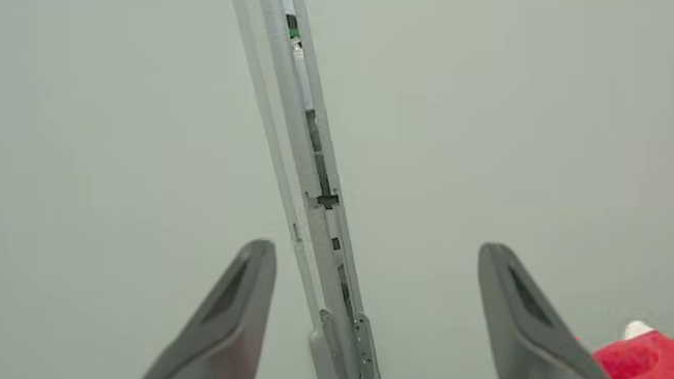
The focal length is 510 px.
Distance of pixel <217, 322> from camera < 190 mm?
Yes
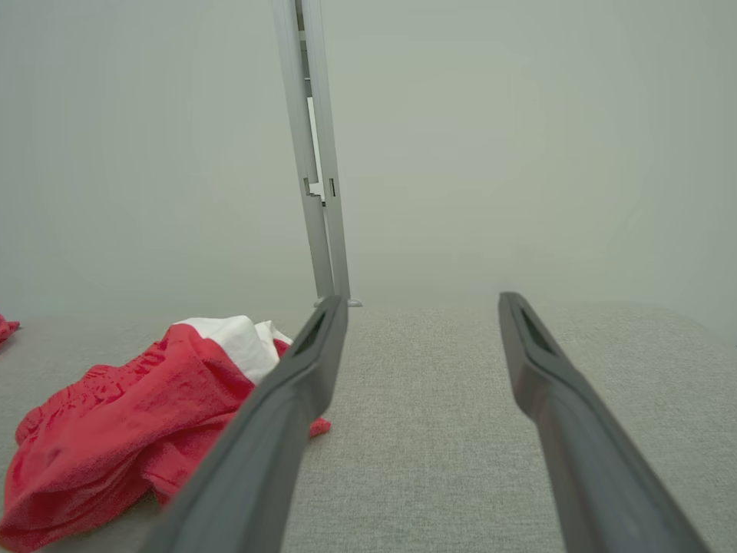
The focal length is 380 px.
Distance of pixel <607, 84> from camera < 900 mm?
Yes
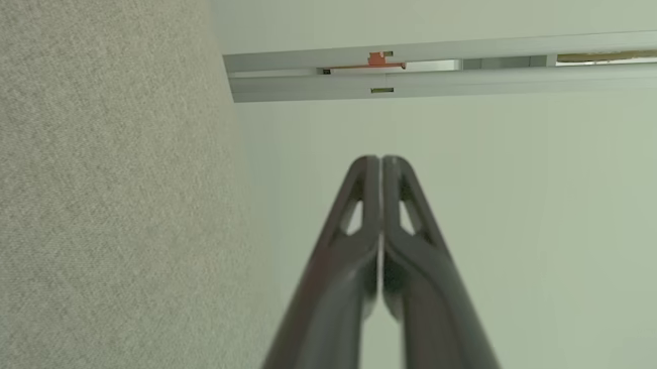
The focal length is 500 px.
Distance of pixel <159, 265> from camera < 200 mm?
No
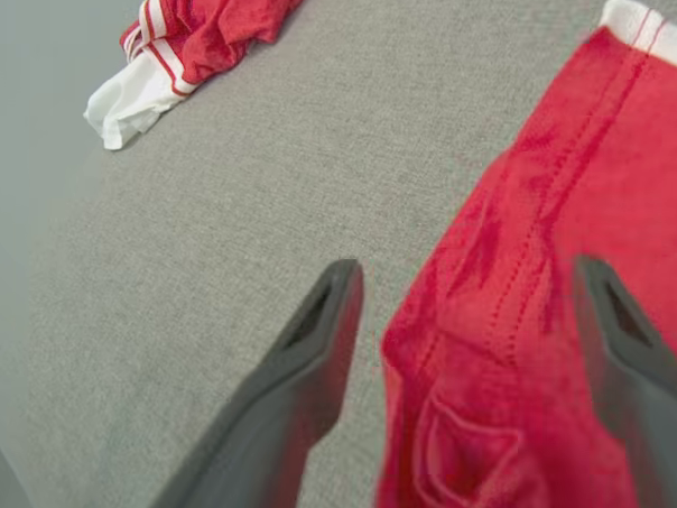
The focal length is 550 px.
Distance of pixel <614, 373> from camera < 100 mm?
Yes
